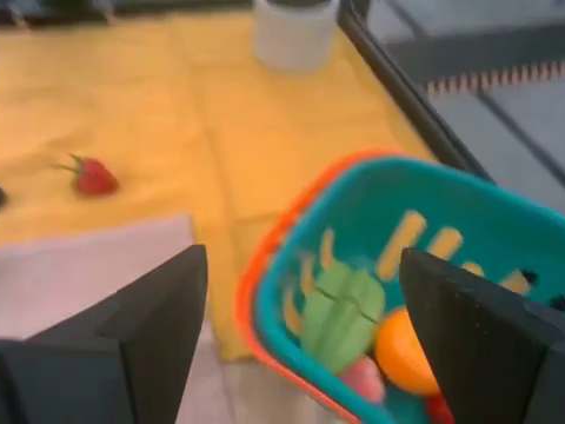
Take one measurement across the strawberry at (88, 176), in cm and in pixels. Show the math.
Real size ≈ 3.1 cm
Endpoints: (76, 188), (103, 163)
Size in pixels = √((103 - 76)² + (188 - 163)²) = 37 px
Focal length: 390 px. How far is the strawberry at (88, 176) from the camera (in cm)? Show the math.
Distance from the camera = focal length × real size / size in pixels = 390 × 3.1 / 37 = 32.7 cm
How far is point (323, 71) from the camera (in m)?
0.472
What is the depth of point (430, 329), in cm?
9.0
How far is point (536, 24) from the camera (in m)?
2.401
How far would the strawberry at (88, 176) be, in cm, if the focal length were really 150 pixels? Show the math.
Distance from the camera = focal length × real size / size in pixels = 150 × 3.1 / 37 = 12.6 cm
